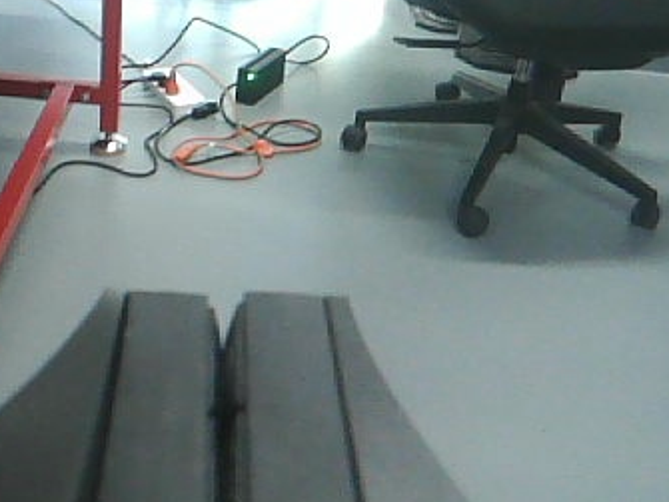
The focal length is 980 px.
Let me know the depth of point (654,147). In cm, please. Roughly 229 centimeters from the viewpoint.
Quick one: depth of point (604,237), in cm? Depth: 194 centimeters.
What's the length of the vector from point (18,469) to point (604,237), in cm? 193 centimeters or so.
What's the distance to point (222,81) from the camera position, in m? Looks like 2.26 meters.
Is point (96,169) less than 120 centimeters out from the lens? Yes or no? No.
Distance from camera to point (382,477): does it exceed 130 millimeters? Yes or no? No.
